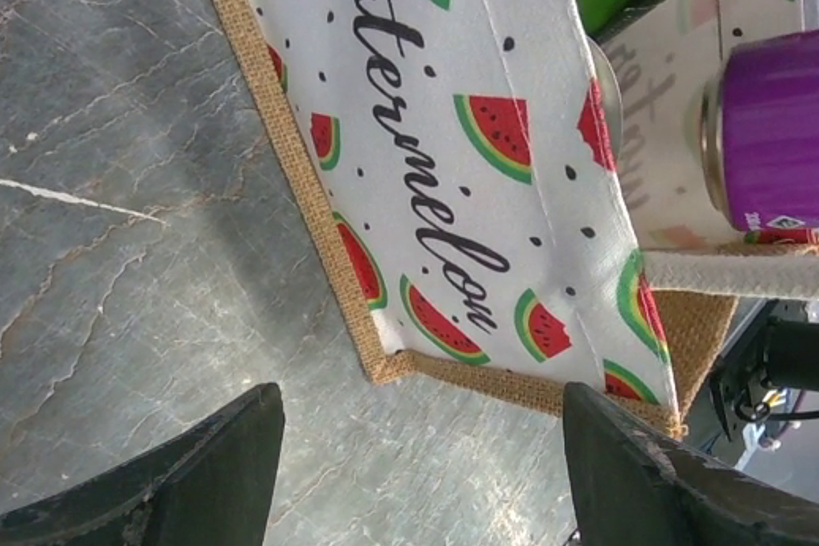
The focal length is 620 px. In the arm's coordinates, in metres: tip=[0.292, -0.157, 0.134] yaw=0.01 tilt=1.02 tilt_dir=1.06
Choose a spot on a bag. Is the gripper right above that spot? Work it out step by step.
Bag: pixel (421, 75)
Spot straight below the gripper: (223, 350)
Gap right in the picture ~ 0.023 m
Gap up in the picture ~ 0.088 m
Picture right, in the arm's axes = (cos(yaw), sin(yaw)) = (cos(0.01), sin(0.01)) = (1.000, 0.010)
Picture up, in the arm's axes = (-sin(yaw), cos(yaw)) = (-0.010, 1.000)
Move = gap right * picture right + gap up * picture up = 0.023 * (1.000, 0.010) + 0.088 * (-0.010, 1.000) = (0.022, 0.088) m
New position = tip + move = (0.292, -0.157) + (0.022, 0.088) = (0.314, -0.069) m
Distance to move = sqrt(0.022**2 + 0.088**2) = 0.091 m
Lined up (within 0.02 m)? 0.091 >= 0.02, so no
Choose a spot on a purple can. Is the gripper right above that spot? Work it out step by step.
Purple can: pixel (815, 116)
Spot straight below the gripper: (223, 350)
Gap right in the picture ~ 0.115 m
Gap up in the picture ~ 0.076 m
Picture right, in the arm's axes = (cos(yaw), sin(yaw)) = (cos(0.01), sin(0.01)) = (1.000, 0.010)
Picture up, in the arm's axes = (-sin(yaw), cos(yaw)) = (-0.010, 1.000)
Move = gap right * picture right + gap up * picture up = 0.115 * (1.000, 0.010) + 0.076 * (-0.010, 1.000) = (0.114, 0.077) m
New position = tip + move = (0.292, -0.157) + (0.114, 0.077) = (0.406, -0.080) m
Distance to move = sqrt(0.114**2 + 0.077**2) = 0.138 m
Lined up (within 0.02 m)? 0.138 >= 0.02, so no
